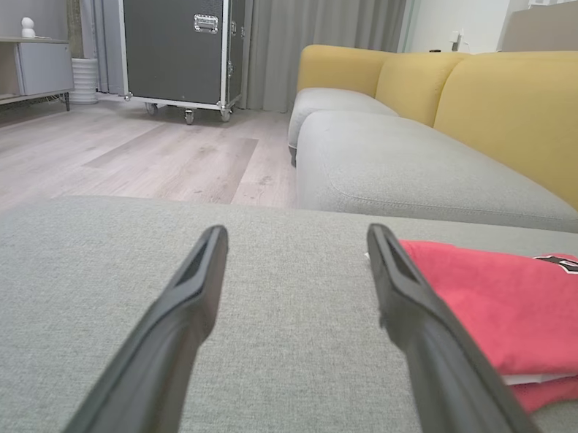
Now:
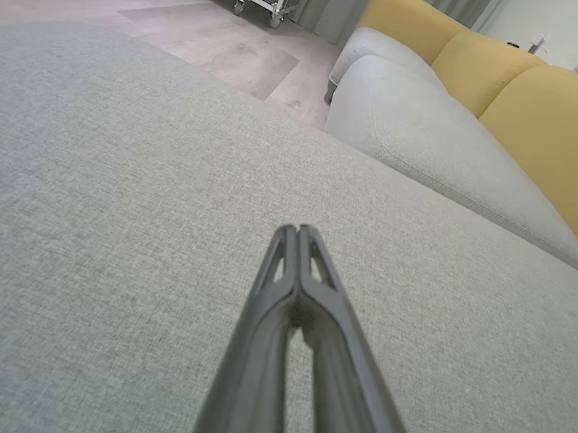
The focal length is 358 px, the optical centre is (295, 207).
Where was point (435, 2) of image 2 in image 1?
[356, 43]
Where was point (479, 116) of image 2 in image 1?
[432, 124]
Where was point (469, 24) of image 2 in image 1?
[393, 49]
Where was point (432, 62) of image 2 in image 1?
[375, 93]
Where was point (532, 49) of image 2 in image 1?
[454, 47]
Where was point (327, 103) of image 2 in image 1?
[294, 166]
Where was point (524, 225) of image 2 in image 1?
[502, 209]
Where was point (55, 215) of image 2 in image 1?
[19, 394]
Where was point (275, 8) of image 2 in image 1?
[220, 105]
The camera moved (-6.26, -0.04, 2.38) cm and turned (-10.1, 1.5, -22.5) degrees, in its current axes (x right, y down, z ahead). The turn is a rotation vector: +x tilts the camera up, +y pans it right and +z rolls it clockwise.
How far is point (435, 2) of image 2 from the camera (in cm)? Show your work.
Same point in image 1: (356, 43)
Lens distortion: small
With the camera's turn undone = (356, 43) rotated by (10.1, -1.5, 22.5) degrees = (428, 1)
Parallax in x = 428 - 435 = -7 px, too small to triangulate
Estimated depth ≈ 308.7 cm
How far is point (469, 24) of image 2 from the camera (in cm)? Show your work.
Same point in image 1: (393, 49)
Lens distortion: small
With the camera's turn undone = (393, 49) rotated by (10.1, -1.5, 22.5) degrees = (461, 24)
Parallax in x = 461 - 469 = -8 px, too small to triangulate
Estimated depth ≈ 314.0 cm
